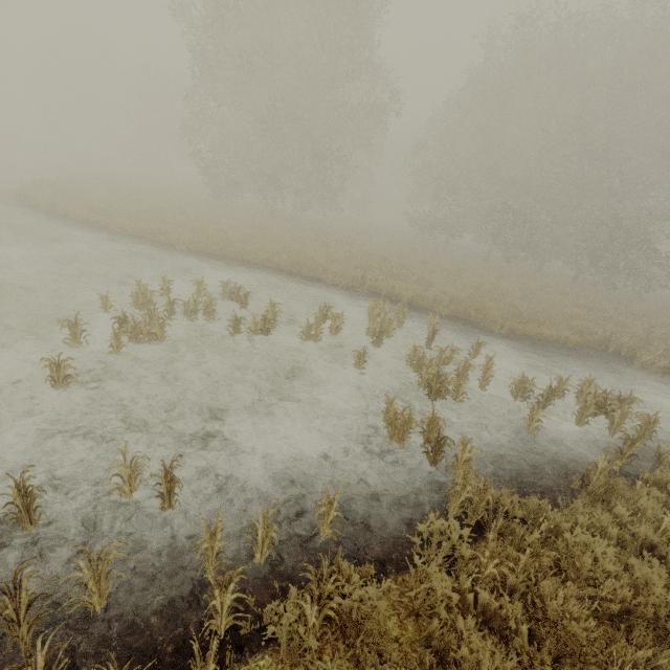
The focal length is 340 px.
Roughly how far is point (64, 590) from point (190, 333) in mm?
5894

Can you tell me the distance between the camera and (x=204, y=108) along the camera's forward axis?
21.8 metres

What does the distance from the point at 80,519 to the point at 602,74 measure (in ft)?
98.6

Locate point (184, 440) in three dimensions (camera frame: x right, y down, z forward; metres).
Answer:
(-2.29, 1.60, 5.11)

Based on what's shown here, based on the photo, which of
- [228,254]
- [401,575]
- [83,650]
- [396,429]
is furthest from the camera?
[228,254]

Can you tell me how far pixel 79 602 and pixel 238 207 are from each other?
28.3m

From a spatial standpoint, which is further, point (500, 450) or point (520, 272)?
point (520, 272)

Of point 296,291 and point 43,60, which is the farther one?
point 43,60

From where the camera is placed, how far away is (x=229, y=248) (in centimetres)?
1477

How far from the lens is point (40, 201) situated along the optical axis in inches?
625

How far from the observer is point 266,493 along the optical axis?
4438mm

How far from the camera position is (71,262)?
35.8 ft

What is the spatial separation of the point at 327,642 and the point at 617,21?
33312 mm

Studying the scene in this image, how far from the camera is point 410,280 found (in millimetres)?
15945

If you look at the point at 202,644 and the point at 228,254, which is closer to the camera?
the point at 202,644

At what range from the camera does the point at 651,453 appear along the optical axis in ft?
23.2

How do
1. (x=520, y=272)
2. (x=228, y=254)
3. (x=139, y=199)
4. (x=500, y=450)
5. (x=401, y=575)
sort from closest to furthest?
(x=401, y=575)
(x=500, y=450)
(x=228, y=254)
(x=139, y=199)
(x=520, y=272)

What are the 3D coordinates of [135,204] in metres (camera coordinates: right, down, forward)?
(-11.28, -7.37, 18.95)

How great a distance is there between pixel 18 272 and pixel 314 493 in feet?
35.4

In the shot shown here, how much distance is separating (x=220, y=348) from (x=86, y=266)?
654 cm

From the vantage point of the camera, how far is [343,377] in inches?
306

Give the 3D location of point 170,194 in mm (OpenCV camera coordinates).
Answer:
(-12751, -10889, 25906)
